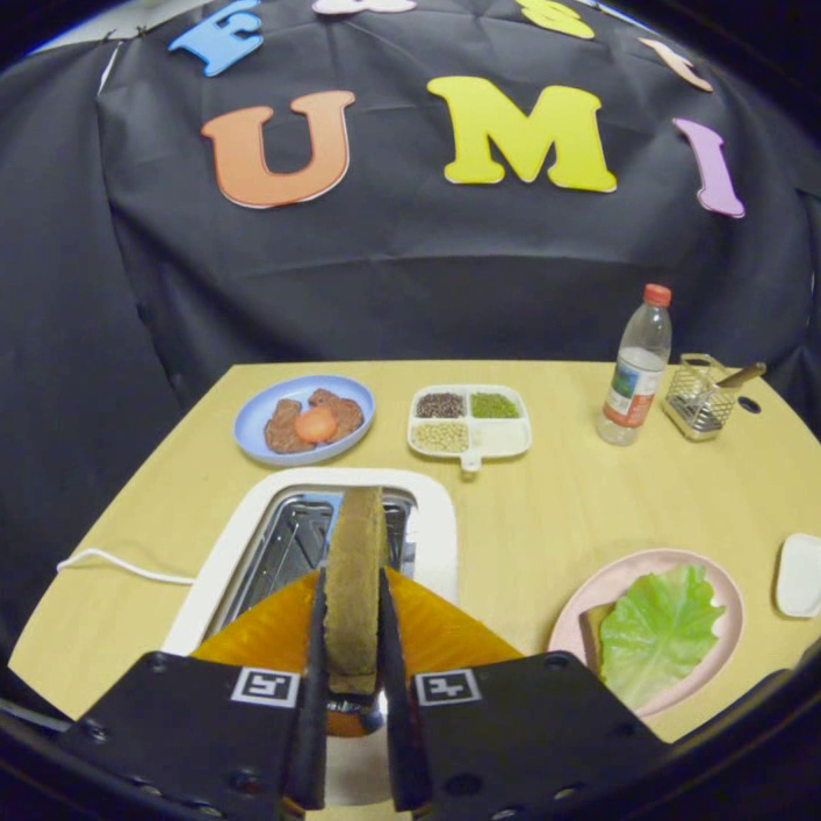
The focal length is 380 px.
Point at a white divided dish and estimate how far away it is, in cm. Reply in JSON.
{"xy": [499, 436], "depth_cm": 46.0}
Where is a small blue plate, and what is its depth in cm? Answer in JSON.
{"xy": [344, 387], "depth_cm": 59.9}
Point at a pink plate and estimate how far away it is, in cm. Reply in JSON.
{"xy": [654, 561], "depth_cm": 24.1}
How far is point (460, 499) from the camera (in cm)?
39.9
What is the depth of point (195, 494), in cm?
44.7
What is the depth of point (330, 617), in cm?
9.6
